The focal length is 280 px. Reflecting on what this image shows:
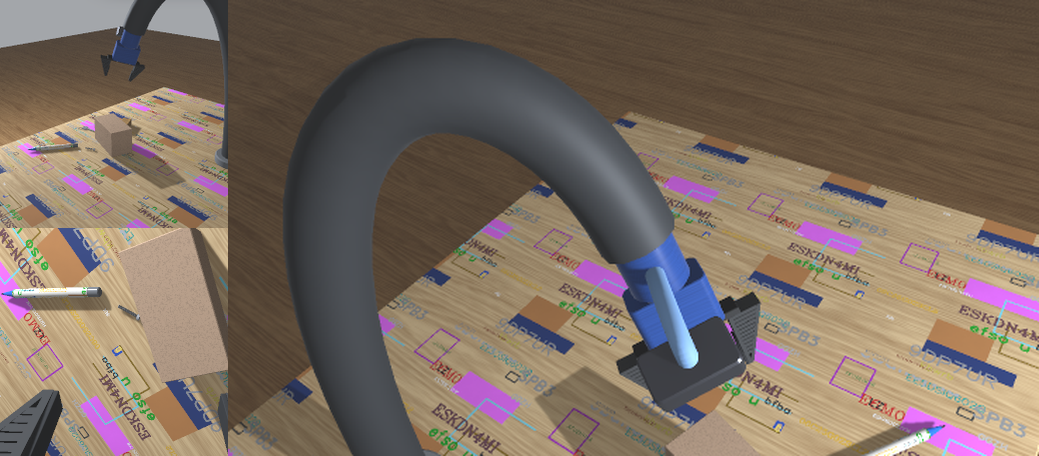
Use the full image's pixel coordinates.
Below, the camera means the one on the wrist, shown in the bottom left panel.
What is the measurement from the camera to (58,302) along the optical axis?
0.365m

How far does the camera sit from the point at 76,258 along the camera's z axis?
0.337m

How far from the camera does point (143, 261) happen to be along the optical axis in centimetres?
23.0

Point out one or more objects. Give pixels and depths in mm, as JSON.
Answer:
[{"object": "bolt", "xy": [129, 312], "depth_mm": 323}, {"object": "box", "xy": [179, 304], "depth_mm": 227}, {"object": "marker", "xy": [55, 292], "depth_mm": 348}]

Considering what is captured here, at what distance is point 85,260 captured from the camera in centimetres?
33.3

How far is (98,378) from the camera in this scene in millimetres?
373

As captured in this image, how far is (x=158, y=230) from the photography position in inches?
11.36

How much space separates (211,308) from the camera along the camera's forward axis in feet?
0.713
